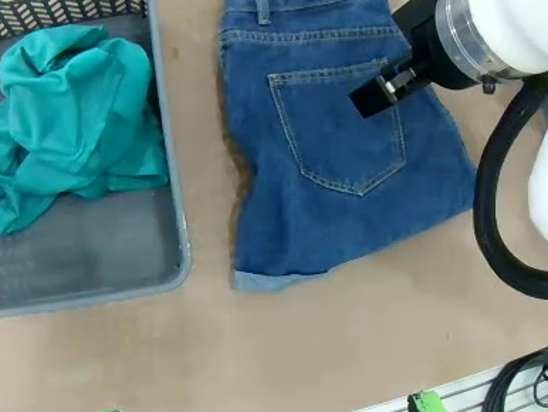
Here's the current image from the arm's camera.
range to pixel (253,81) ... 49.0 cm
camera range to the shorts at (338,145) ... 50.5 cm
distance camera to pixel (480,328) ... 53.1 cm
